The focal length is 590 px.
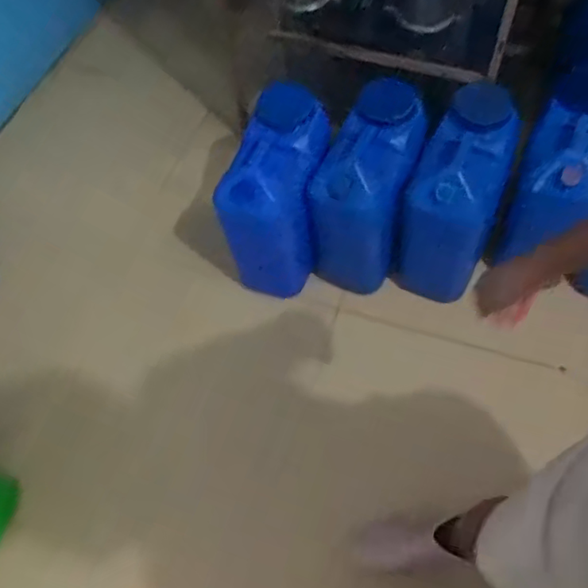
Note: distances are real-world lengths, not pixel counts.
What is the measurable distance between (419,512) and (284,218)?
860 mm

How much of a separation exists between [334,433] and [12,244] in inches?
36.33

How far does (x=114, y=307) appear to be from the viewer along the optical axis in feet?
5.089

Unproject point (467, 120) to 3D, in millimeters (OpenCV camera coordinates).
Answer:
(345, -345, 1142)

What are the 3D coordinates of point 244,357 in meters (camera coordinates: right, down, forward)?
(-0.128, 0.162, 1.573)

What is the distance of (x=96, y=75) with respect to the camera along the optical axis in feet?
4.936

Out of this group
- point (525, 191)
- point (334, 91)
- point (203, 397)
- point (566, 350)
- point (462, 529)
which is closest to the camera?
point (462, 529)

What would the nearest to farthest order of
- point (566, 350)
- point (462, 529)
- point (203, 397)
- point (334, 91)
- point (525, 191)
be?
1. point (462, 529)
2. point (525, 191)
3. point (566, 350)
4. point (334, 91)
5. point (203, 397)

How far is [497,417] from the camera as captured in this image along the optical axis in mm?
1363

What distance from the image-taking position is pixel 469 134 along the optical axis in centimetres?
114.8

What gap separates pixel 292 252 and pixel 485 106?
51.2cm

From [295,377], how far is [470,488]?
21.42 inches

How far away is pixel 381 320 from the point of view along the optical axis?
1395 millimetres

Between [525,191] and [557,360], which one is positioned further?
[557,360]

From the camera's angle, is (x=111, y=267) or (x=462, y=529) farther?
(x=111, y=267)

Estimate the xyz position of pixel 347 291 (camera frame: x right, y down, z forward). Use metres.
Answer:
(0.129, -0.008, 1.427)

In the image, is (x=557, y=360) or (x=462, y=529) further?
(x=557, y=360)

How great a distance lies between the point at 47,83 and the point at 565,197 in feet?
3.942

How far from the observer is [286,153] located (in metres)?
1.198

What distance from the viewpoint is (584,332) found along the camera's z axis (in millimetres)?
1266

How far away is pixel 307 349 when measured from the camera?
1.476 meters

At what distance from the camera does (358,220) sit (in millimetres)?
1206

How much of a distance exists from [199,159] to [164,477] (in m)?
0.802
